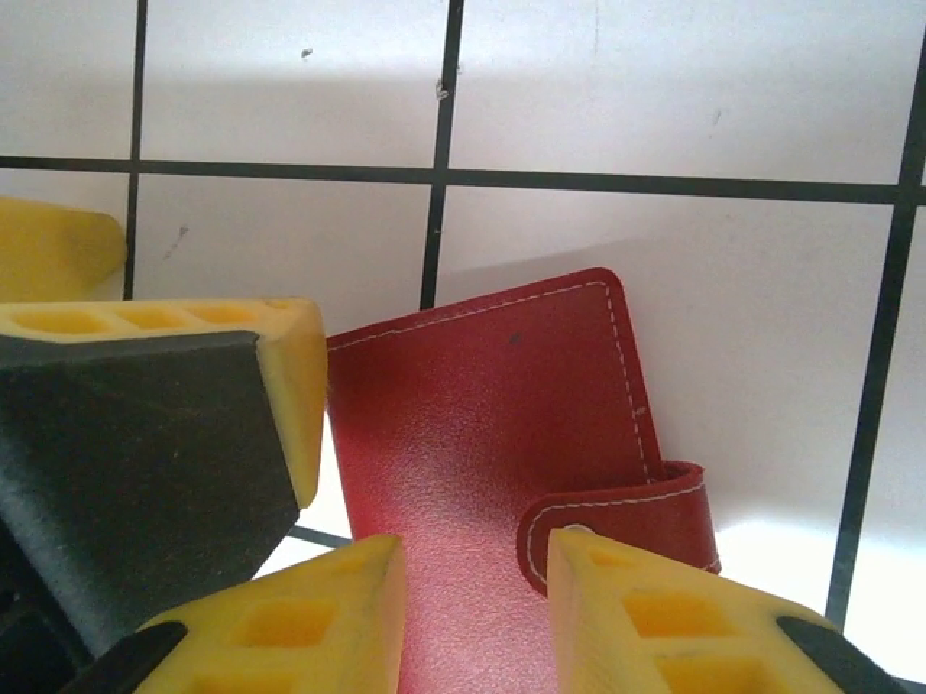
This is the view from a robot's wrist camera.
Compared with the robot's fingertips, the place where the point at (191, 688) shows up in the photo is lower.
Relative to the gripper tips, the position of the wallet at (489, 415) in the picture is higher.
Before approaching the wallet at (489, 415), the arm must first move 0.4 cm to the right and 0.4 cm up.
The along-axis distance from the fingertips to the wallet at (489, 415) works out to 3.9 cm.
